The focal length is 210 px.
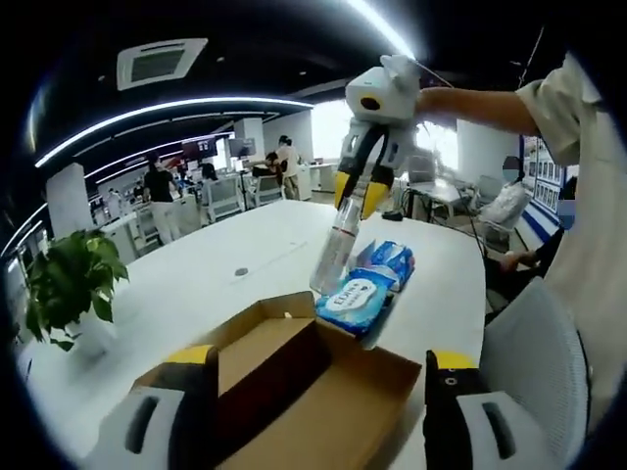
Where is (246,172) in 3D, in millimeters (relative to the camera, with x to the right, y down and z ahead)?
(-1366, -1471, 3282)

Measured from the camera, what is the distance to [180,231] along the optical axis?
2.380 m

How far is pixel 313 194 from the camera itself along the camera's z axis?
4749 mm

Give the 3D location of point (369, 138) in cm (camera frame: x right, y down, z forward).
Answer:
(5.8, -14.7, 22.5)

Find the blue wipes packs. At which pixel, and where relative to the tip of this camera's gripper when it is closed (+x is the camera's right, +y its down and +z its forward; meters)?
(366, 285), offset (0.087, 0.007, 0.268)

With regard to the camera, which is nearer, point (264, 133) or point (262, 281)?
point (262, 281)

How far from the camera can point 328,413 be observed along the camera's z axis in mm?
217

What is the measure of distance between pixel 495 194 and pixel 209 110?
6.288 meters

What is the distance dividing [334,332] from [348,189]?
0.181 metres

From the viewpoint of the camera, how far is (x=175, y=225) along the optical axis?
221.0cm

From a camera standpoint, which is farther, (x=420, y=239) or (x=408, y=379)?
(x=420, y=239)

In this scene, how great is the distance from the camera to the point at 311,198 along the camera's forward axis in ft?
14.440

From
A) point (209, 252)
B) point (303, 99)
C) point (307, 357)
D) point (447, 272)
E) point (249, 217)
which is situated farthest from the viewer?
point (303, 99)

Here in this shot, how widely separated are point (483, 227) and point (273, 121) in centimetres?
624.3

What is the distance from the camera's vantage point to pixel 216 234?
84.1 centimetres

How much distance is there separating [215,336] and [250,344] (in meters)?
0.076

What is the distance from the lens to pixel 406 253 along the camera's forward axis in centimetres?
47.9

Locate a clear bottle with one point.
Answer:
[337, 249]

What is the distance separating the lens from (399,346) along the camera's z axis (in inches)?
12.30
